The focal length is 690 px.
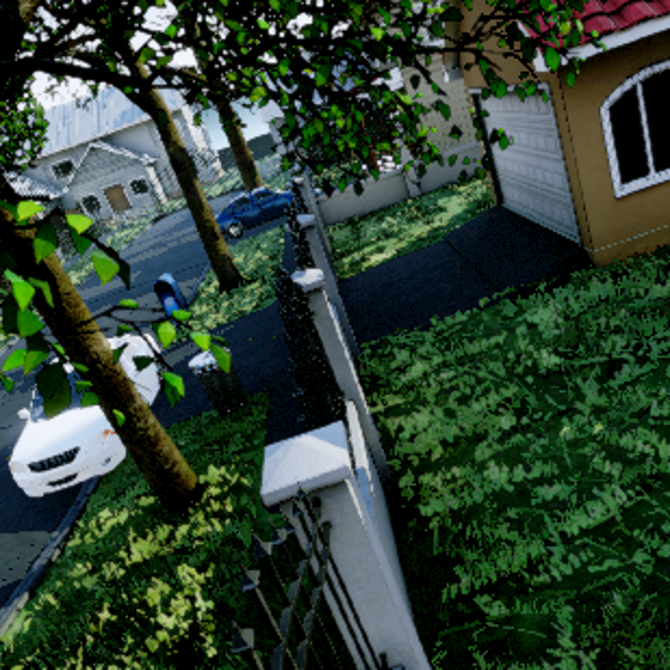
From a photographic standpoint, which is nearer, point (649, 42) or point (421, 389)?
point (421, 389)

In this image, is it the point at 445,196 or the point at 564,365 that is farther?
the point at 445,196

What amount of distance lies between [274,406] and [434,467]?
376cm

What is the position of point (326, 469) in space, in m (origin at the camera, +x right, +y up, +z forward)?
(-0.03, -0.64, 3.21)

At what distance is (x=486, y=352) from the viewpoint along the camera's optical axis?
9728 millimetres

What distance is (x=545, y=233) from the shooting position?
498 inches

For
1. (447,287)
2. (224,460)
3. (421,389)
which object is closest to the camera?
(421,389)

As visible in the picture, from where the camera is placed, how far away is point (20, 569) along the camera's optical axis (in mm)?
9044

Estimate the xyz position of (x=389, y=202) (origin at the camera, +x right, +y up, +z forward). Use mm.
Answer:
(1854, 4221, 22947)

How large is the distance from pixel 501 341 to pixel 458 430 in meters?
2.42

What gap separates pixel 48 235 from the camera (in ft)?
7.07

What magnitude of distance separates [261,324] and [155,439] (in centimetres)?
742

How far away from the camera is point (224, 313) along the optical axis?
1761cm

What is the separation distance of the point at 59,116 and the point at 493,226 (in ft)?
180

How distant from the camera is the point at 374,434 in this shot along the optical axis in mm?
7279

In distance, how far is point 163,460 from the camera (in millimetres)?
8283

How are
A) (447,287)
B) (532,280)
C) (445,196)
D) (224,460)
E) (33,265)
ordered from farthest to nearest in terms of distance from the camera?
(445,196) > (447,287) > (532,280) > (224,460) > (33,265)

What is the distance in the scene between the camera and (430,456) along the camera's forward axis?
789 centimetres

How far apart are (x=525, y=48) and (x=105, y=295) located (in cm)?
2446

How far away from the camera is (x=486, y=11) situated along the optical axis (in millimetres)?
12384

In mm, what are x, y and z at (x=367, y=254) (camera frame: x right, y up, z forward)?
(886, 1958, 17689)

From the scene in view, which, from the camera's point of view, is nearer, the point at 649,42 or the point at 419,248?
the point at 649,42

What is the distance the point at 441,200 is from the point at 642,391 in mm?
14115
